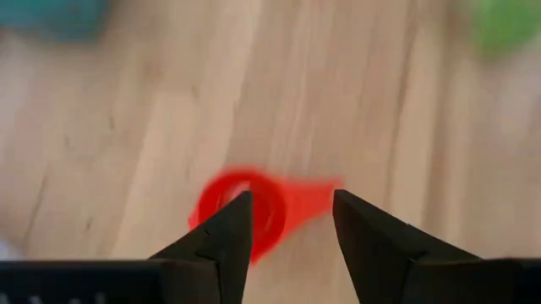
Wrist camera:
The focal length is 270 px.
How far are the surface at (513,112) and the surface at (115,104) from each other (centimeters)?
46 cm
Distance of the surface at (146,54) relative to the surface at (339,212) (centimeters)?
31 cm
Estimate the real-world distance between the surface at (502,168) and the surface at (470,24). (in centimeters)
18 cm
